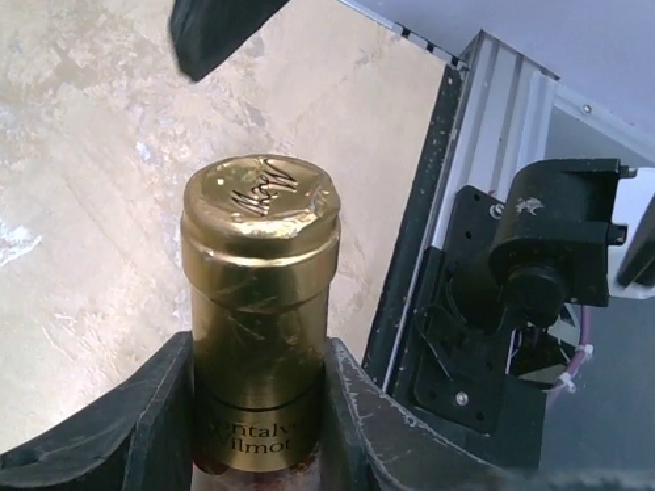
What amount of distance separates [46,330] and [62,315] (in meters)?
0.013

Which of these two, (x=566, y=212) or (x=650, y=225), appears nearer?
(x=650, y=225)

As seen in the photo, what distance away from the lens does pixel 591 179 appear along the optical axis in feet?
1.134

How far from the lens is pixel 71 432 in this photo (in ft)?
0.250

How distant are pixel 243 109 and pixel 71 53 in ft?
0.445

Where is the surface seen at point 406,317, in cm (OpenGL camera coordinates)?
(6.0, -5.5, -44.0)

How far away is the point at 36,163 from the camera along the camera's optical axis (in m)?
0.371

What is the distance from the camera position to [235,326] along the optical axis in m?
0.099

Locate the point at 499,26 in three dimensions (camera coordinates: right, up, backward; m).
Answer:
(0.173, 0.222, -0.588)

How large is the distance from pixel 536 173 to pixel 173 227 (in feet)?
0.797

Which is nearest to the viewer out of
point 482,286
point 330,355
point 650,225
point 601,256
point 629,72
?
point 650,225

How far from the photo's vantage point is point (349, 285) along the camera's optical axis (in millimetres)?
430

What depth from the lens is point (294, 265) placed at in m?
0.095

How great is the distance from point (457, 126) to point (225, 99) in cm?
22.3

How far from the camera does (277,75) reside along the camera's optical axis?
0.483 m

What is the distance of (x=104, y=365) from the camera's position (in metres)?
0.339

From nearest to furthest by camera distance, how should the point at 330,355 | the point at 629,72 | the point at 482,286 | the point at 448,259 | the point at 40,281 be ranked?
the point at 330,355 < the point at 40,281 < the point at 482,286 < the point at 448,259 < the point at 629,72

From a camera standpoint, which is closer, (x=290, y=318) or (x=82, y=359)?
(x=290, y=318)

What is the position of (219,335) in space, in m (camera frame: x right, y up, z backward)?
(-0.019, -0.016, -0.100)

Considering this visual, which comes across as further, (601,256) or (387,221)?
(387,221)

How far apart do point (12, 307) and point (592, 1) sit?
55.2 centimetres

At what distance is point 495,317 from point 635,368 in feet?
0.571

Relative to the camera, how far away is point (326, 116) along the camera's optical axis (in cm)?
48.6
